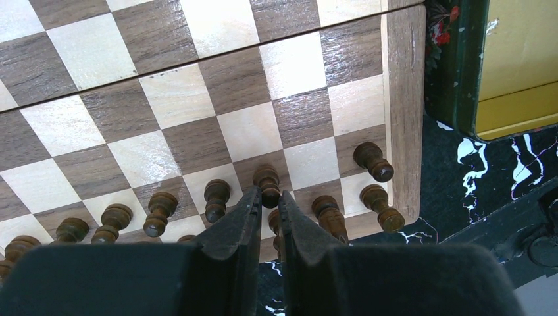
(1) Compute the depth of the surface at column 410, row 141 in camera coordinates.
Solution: Approximately 0.172 m.
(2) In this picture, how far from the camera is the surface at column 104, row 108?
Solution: 0.143 m.
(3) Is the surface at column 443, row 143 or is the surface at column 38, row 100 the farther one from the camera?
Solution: The surface at column 443, row 143 is further.
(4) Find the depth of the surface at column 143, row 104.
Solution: Estimated at 0.144 m.
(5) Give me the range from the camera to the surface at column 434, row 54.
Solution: Estimated at 0.151 m.
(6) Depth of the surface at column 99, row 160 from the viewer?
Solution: It's about 0.155 m away.
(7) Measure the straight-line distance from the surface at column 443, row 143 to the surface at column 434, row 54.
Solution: 0.079 m or so.
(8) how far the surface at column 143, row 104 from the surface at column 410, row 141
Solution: Straight line: 0.153 m.
